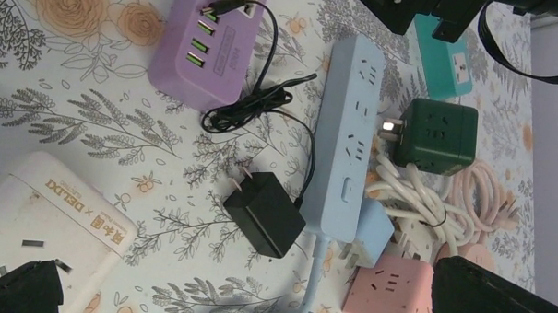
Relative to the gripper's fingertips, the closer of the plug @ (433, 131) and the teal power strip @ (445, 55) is the plug.
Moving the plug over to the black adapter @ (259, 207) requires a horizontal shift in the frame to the left.
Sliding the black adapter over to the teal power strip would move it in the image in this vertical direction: up.
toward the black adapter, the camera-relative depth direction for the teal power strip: closer
